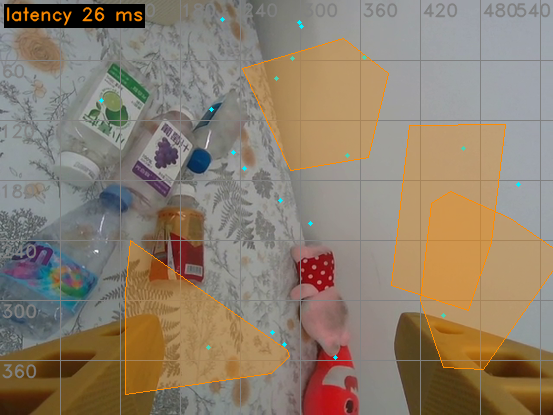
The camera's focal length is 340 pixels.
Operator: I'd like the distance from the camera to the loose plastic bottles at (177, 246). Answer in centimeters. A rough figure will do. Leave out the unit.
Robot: 40
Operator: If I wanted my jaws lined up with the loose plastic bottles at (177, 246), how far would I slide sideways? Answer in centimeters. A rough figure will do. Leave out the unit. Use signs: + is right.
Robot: -12
